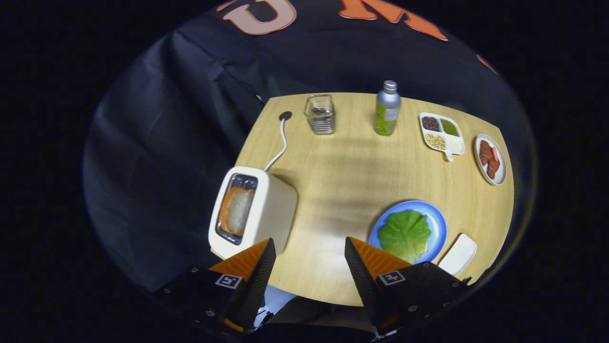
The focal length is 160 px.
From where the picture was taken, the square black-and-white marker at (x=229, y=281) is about 59 mm away.
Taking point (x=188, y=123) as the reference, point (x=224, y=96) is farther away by 121 mm.
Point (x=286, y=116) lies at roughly 580 mm from the camera.
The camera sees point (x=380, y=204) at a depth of 359 mm.
